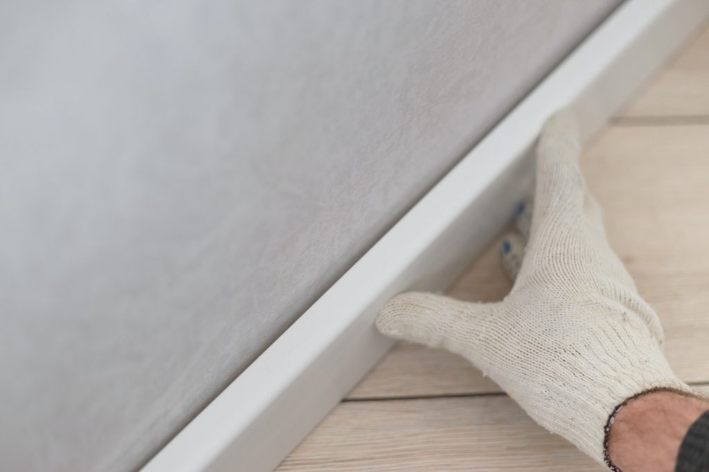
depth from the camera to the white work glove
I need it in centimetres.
56.7 centimeters, roughly.

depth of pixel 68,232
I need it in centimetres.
42.1 centimeters, roughly.

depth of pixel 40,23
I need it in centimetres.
40.0 centimeters, roughly.

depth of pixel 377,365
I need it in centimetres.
67.1 centimeters, roughly.

